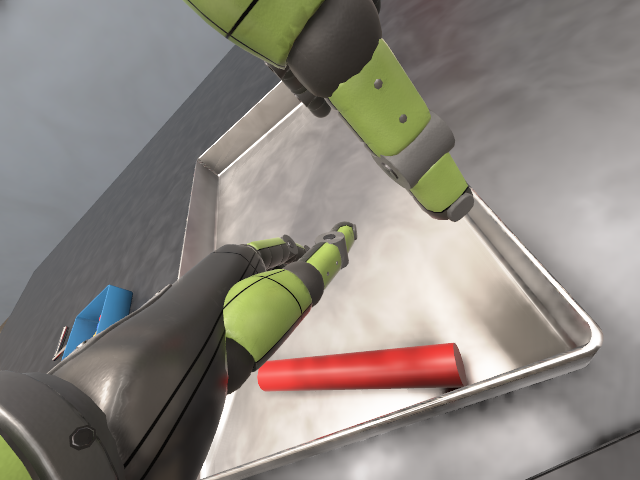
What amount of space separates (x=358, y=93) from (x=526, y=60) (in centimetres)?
34.6

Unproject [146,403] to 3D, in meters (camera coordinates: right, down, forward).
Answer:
(-0.039, 0.036, 0.061)

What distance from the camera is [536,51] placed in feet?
0.947

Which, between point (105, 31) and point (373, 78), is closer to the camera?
point (373, 78)

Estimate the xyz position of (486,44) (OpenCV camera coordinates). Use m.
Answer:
(0.202, -0.238, 0.335)

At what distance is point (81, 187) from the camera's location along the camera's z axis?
5.478 ft

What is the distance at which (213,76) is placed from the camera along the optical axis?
1.187 m

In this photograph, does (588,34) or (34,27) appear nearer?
(588,34)

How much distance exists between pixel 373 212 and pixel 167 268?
46.6cm

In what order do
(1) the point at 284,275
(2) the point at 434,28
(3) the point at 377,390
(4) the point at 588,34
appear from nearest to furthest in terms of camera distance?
(1) the point at 284,275, (3) the point at 377,390, (4) the point at 588,34, (2) the point at 434,28

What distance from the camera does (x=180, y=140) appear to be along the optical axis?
1008mm

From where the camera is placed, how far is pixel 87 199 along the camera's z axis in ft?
5.661

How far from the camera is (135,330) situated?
0.074 m

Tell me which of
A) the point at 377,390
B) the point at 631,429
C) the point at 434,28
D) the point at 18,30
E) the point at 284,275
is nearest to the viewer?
the point at 284,275

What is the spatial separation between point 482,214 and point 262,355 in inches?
6.98

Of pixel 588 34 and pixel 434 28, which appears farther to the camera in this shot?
pixel 434 28

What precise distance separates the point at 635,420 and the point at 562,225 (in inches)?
4.82

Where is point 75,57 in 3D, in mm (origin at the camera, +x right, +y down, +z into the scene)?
(-1151, -859, 1297)

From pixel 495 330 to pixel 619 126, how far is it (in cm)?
18.6

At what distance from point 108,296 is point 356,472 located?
22.95 inches

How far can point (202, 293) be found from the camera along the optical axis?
0.095 meters

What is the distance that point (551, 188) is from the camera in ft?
0.725

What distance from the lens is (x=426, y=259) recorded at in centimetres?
25.1
